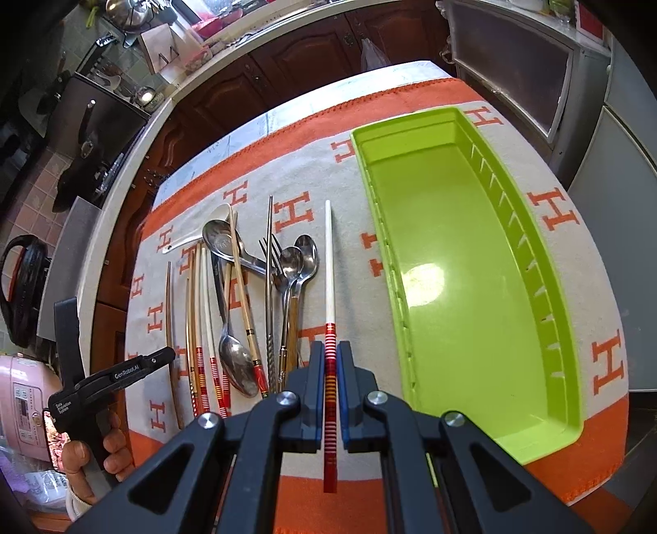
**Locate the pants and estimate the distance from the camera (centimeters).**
not in this picture

**Find out if the lime green tray seen at (x=534, y=263) is farther than 6.3cm from the camera
Answer yes or no.**
yes

